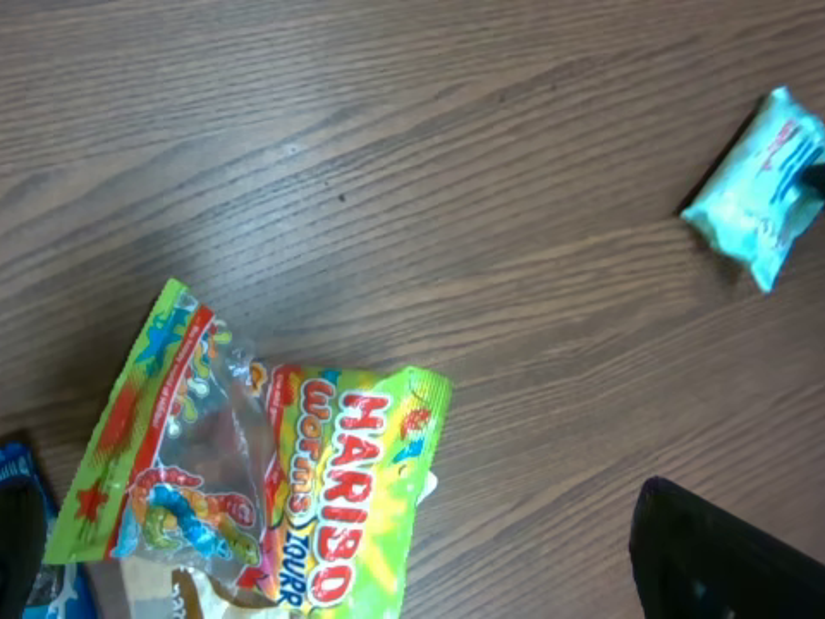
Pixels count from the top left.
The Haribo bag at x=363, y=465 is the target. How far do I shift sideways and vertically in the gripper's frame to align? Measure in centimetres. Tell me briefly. Go 1.7 cm to the right and 11.8 cm down.
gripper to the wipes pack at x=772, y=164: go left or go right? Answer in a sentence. In the photo, the wipes pack at x=772, y=164 is found to the right of the gripper.
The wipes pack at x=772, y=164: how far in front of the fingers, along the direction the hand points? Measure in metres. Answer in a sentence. Along the gripper's pointing direction, the wipes pack at x=772, y=164 lies ahead of the fingertips by 0.324 m.
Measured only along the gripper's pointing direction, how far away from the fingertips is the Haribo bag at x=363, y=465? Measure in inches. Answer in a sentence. The Haribo bag at x=363, y=465 lies ahead of the gripper tips, along the gripper axis, by 5.7 in.
